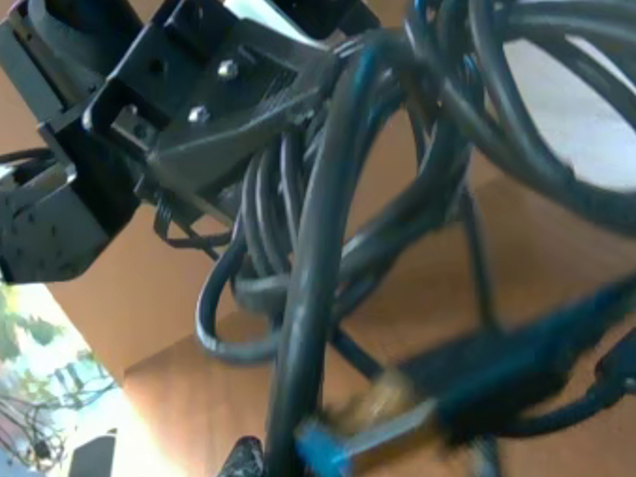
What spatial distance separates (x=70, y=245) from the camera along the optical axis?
32.2 centimetres

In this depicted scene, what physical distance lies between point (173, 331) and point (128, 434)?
0.237 m

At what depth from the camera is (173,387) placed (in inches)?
37.07

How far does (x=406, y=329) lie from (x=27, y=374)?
2.653m

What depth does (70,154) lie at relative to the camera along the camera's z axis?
0.310m

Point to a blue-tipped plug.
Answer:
(342, 449)

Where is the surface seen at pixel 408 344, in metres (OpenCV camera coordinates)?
(0.114, 0.136, 0.781)

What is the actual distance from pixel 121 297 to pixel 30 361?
86.04 inches

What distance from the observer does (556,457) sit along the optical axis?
538mm

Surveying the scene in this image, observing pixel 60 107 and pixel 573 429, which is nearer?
pixel 60 107

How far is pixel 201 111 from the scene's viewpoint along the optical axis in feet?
0.723

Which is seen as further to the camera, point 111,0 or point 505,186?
point 505,186

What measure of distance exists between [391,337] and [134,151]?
0.621 meters

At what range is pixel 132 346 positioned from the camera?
1.070m

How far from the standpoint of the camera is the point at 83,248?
323 millimetres

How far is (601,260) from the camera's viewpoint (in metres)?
0.765

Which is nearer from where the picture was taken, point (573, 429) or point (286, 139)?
point (286, 139)

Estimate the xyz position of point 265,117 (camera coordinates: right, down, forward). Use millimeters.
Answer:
(-17, -38, 192)
